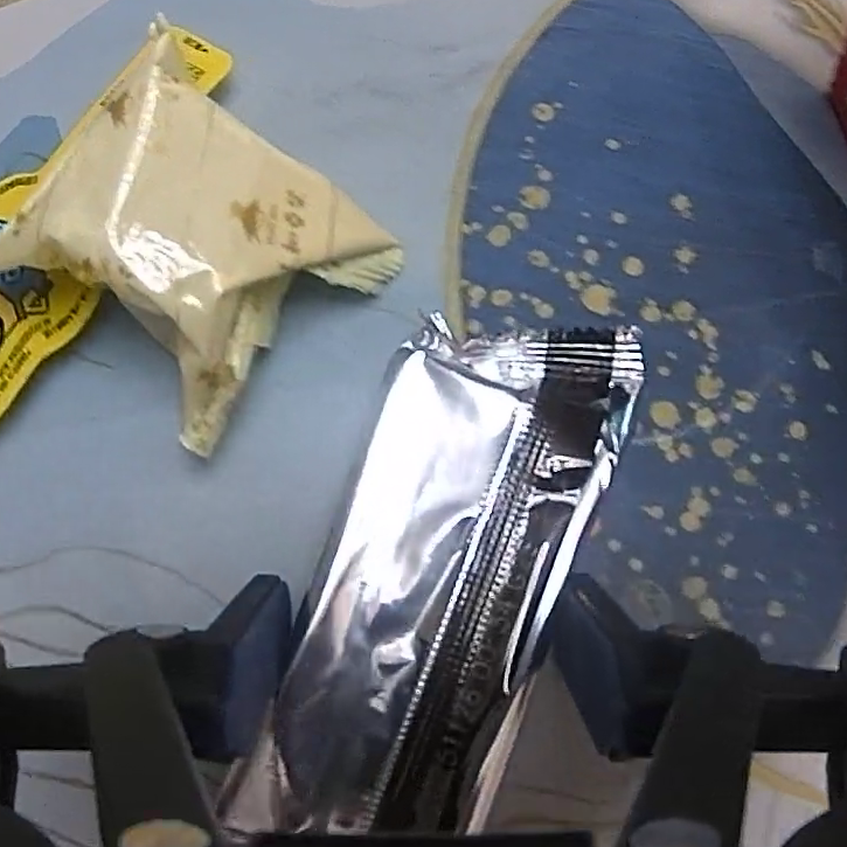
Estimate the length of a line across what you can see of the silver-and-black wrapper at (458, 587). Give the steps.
True size ≈ 3.6 cm
Endpoints: (332, 538), (545, 622)
Apparent size = √((545 - 332)² + (622 - 538)²) = 229 px
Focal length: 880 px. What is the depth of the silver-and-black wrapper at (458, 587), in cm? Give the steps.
Distance from the camera = focal length × true size / apparent size = 880 × 3.6 / 229 = 13.8 cm
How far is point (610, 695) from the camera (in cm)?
10.3
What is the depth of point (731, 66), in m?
0.204
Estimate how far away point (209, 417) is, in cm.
17.0
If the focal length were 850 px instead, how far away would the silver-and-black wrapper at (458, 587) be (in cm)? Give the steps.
Distance from the camera = focal length × true size / apparent size = 850 × 3.6 / 229 = 13.4 cm
